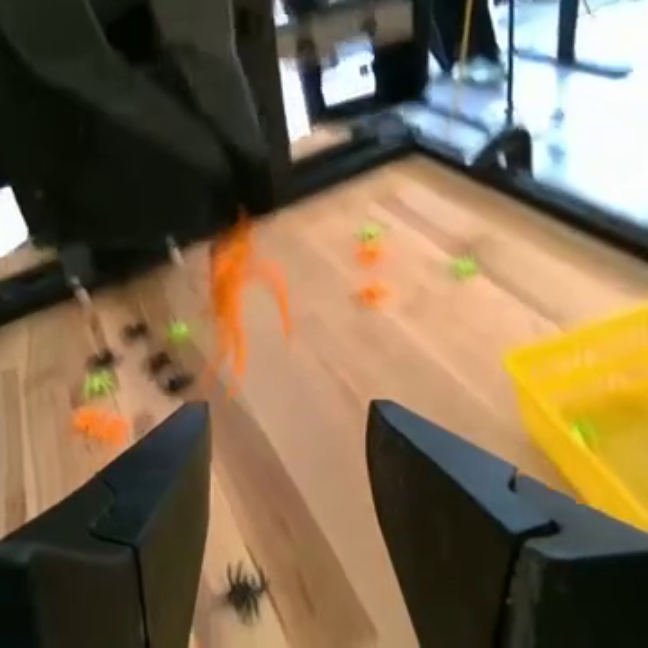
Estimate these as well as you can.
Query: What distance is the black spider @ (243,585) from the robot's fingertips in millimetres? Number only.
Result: 254
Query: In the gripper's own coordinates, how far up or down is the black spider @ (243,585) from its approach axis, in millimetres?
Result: down: 197
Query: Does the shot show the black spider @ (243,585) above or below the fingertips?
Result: below
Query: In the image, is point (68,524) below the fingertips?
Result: yes
